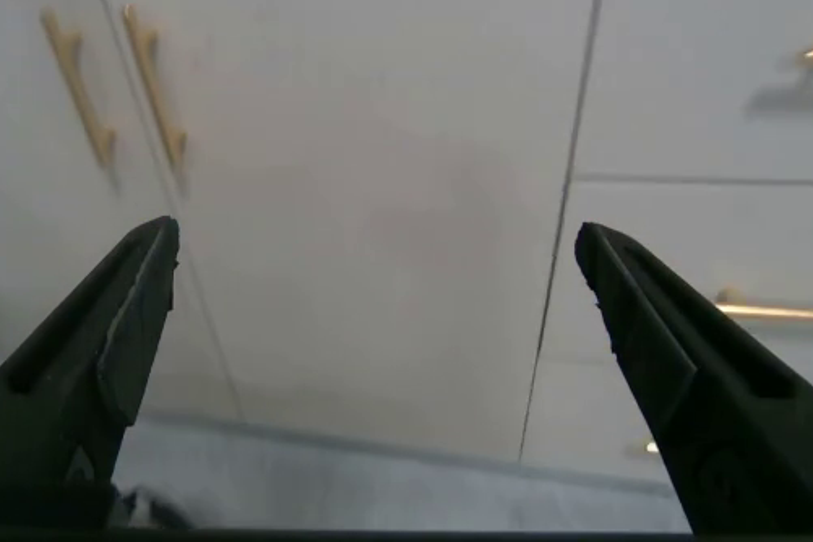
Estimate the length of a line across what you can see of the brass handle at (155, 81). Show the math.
Physical span ≈ 14.7 cm
Edge pixels: (134, 5), (180, 167)
Span in the image = √((180 - 134)² + (167 - 5)²) = 168 px
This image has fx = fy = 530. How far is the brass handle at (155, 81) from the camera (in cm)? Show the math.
Depth = focal length · physical span / span in the image = 530 · 14.7 / 168 = 46.4 cm
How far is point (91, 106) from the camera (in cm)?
48.9
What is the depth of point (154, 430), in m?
0.919
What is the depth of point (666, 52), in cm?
37.0
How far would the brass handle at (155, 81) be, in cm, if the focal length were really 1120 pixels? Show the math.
Depth = focal length · physical span / span in the image = 1120 · 14.7 / 168 = 98.0 cm
